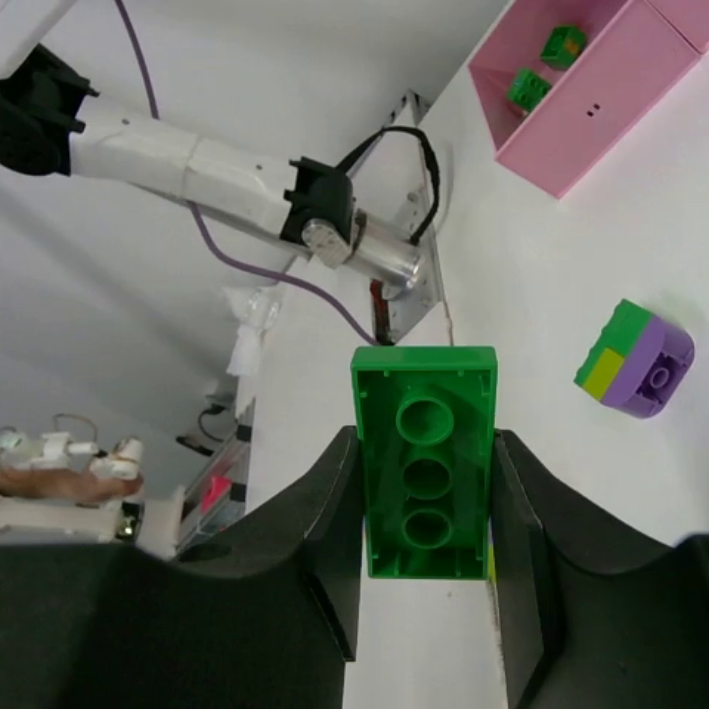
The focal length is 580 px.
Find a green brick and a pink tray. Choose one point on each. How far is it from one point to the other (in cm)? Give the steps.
Green brick: pixel (528, 89), depth ≈ 55.2 cm
Pink tray: pixel (637, 55), depth ≈ 42.0 cm
Offset in the image plane ≈ 7.0 cm
Depth offset = 55.2 − 42.0 = 13.2 cm
Total distance = √(offset in the image plane² + depth offset²) = √(7.0² + 13.2²) = 14.9 cm
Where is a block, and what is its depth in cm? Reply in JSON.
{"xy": [423, 398], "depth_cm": 12.8}
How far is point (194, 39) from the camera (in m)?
0.796
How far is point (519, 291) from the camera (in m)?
0.515
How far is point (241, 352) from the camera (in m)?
1.117
